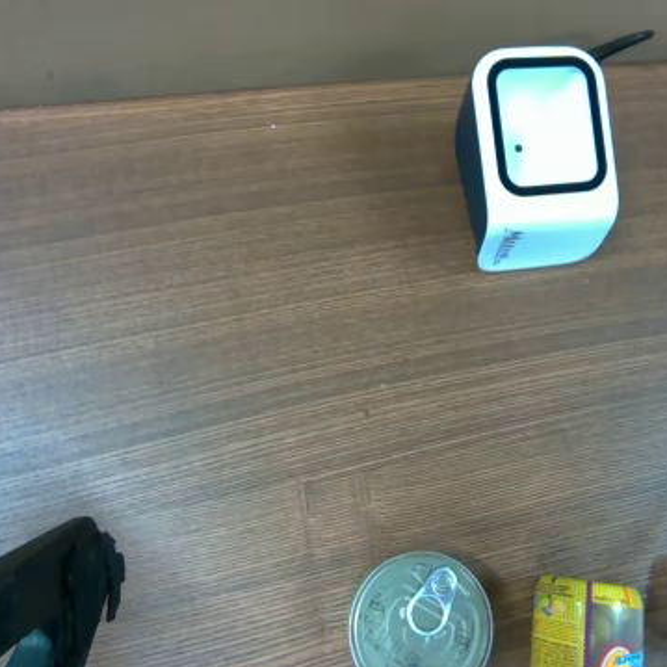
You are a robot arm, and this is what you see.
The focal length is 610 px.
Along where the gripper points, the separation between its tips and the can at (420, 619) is 145mm.
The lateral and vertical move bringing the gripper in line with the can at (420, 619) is 5mm right and 198mm down.
